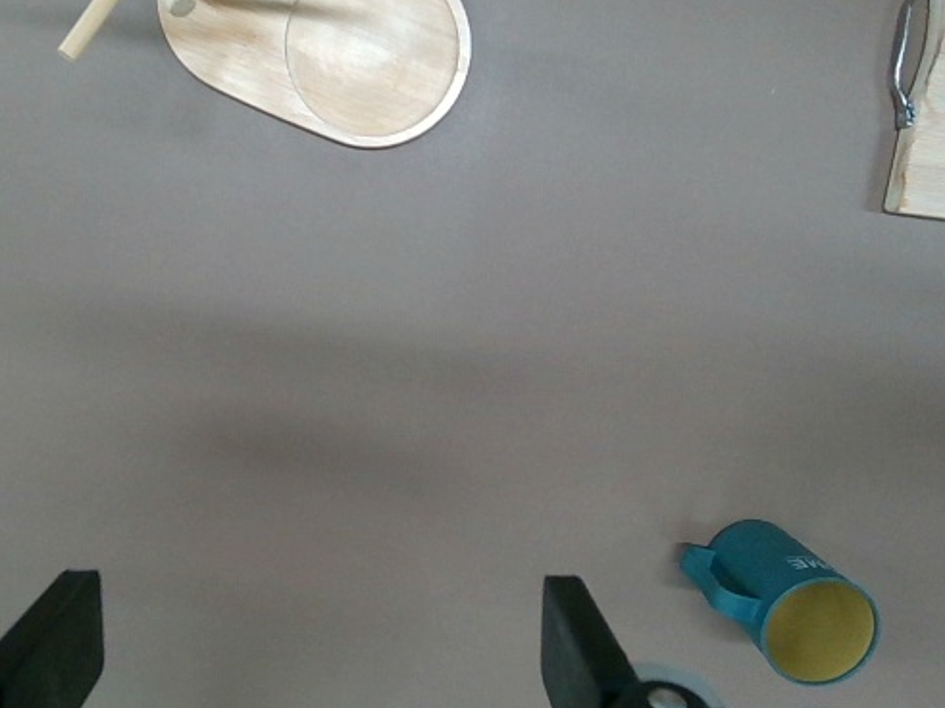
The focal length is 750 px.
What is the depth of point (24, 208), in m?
0.527
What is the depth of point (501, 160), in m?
0.533
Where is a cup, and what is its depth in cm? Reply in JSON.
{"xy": [809, 616], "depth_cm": 51.1}
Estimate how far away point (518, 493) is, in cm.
57.3
